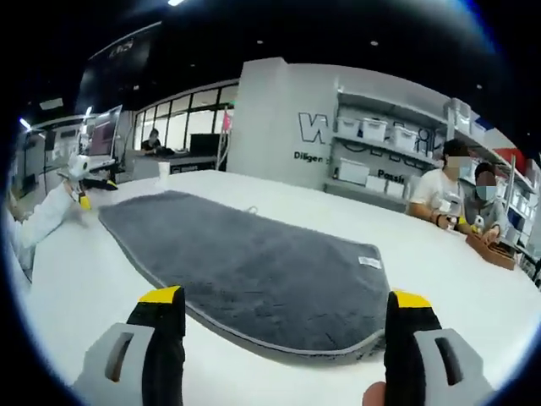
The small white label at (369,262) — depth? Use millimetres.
I'd estimate 335 mm.
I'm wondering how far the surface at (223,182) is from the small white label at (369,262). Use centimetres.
Close to 77.9 cm.
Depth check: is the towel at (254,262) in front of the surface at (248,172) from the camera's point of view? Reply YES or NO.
YES
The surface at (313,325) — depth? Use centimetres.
The surface at (313,325) sits about 18.4 cm away.
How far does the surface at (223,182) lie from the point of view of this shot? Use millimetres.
Depth: 888 mm.
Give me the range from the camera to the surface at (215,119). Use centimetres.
Looks like 357.1 cm.
